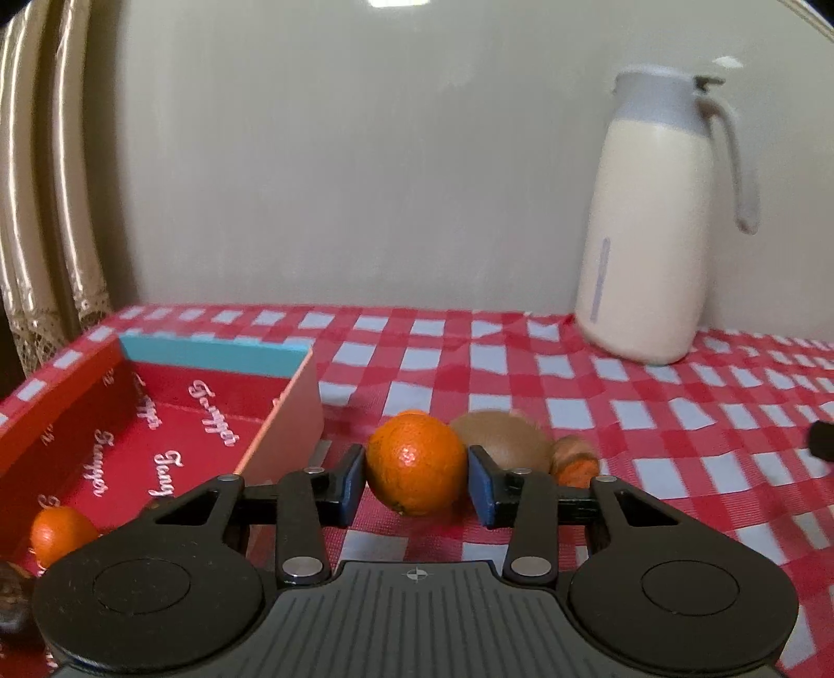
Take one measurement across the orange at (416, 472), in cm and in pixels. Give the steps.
Real size ≈ 3.9 cm
Opposite edges: (416, 410), (416, 515)
Apparent size = 515 - 410 = 105 px
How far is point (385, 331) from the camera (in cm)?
36.1
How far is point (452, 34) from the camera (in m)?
0.300
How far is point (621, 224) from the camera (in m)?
0.274
